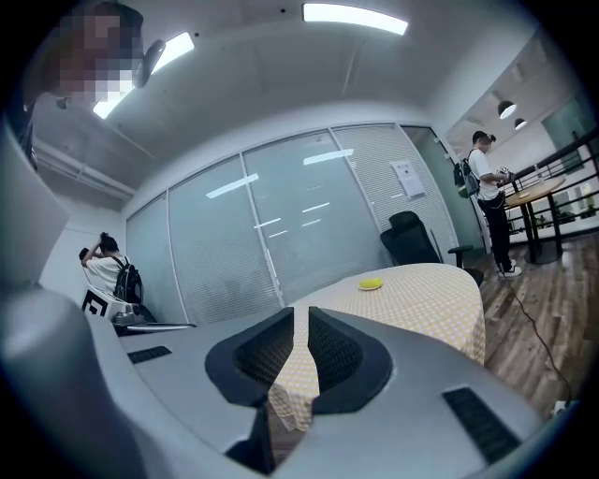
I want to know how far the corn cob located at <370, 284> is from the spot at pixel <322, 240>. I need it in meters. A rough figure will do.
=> 0.64 meters
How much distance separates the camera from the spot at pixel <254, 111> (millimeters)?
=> 1514 millimeters
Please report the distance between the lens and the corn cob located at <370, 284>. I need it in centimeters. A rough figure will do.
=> 70 centimeters
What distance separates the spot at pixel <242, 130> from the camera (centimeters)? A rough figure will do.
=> 148 centimeters
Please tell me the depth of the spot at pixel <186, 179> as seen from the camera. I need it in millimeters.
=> 1408 millimeters
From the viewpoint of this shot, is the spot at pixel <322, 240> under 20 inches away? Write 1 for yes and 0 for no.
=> 0
